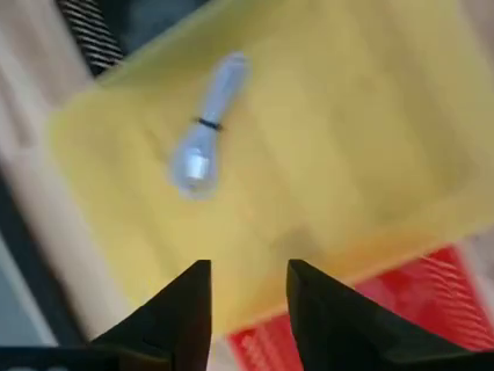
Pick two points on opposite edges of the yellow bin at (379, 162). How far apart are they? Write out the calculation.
Actual span ≈ 29.3 cm
Edges: (89, 222), (484, 59)
Span in the image = √((484 - 89)² + (222 - 59)²) = 427 px
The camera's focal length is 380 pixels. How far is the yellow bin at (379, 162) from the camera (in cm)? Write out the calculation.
Depth = focal length × actual span / span in the image = 380 × 29.3 / 427 = 26.1 cm
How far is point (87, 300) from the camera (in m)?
0.34
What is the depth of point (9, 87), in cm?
33.0
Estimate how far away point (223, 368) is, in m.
0.32
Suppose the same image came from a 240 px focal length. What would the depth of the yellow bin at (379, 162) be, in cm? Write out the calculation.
Depth = focal length × actual span / span in the image = 240 × 29.3 / 427 = 16.5 cm
